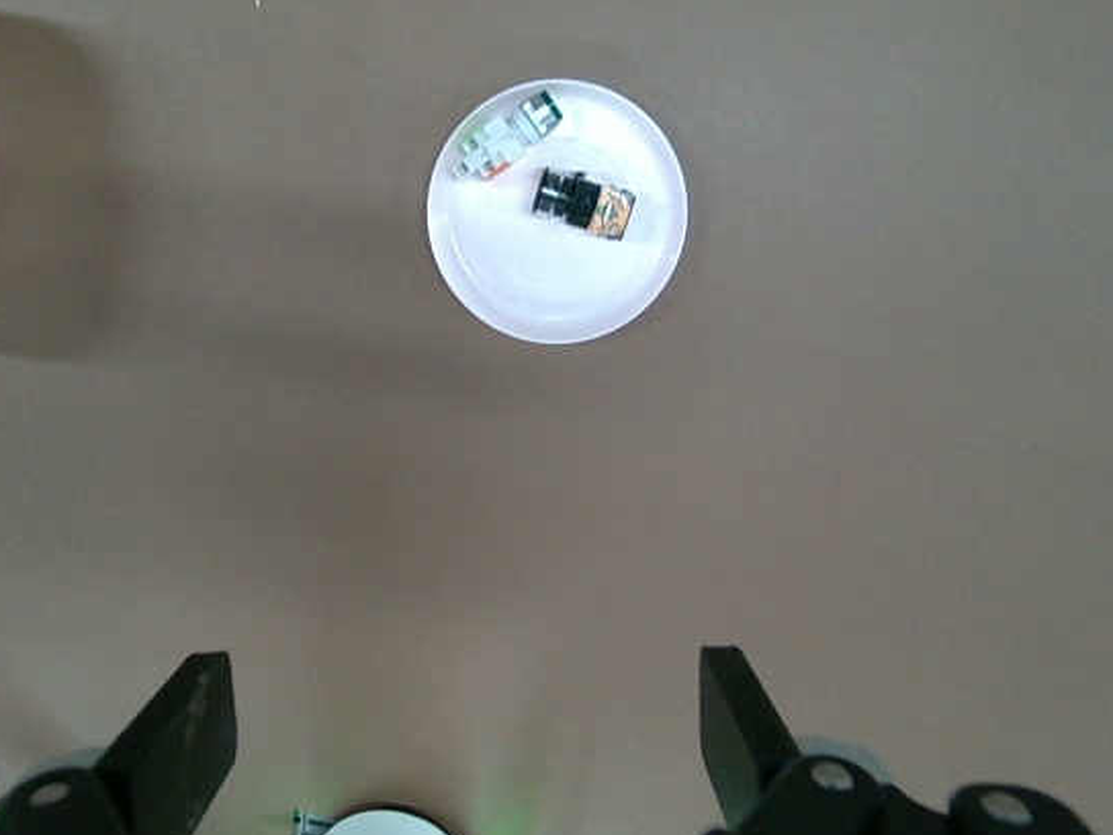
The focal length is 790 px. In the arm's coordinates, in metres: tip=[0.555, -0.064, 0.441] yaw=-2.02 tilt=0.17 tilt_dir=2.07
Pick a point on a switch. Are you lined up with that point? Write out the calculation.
Switch: pixel (586, 201)
Where the gripper would land: (558, 305)
Gap right in the picture ≈ 0.021 m
Gap up in the picture ≈ 0.077 m
Picture right, in the arm's axes = (cos(yaw), sin(yaw)) = (cos(-2.02), sin(-2.02)) = (-0.434, -0.901)
Picture up, in the arm's axes = (-sin(yaw), cos(yaw)) = (0.901, -0.434)
Move = gap right * picture right + gap up * picture up = 0.021 * (-0.434, -0.901) + 0.077 * (0.901, -0.434) = (0.060, -0.052) m
Goal = tip + move = (0.555, -0.064) + (0.060, -0.052) = (0.615, -0.116) m
Length of the move = sqrt(0.060^2 + (-0.052)^2) = 0.079 m
Lined up (within 0.02 m)? 0.079 >= 0.02, so no
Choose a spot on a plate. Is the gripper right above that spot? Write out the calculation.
Plate: pixel (555, 303)
Where the gripper would land: (558, 305)
Gap right in the picture ≈ -0.001 m
Gap up in the picture ≈ 0.000 m
Picture right, in the arm's axes = (cos(yaw), sin(yaw)) = (cos(-2.02), sin(-2.02)) = (-0.434, -0.901)
Picture up, in the arm's axes = (-sin(yaw), cos(yaw)) = (0.901, -0.434)
Move = gap right * picture right + gap up * picture up = -0.001 * (-0.434, -0.901) + 0.000 * (0.901, -0.434) = (0.000, 0.001) m
Goal = tip + move = (0.555, -0.064) + (0.000, 0.001) = (0.555, -0.063) m
Length of the move = sqrt(0.000^2 + 0.001^2) = 0.001 m
Lined up (within 0.02 m)? 0.001 < 0.02, so yes
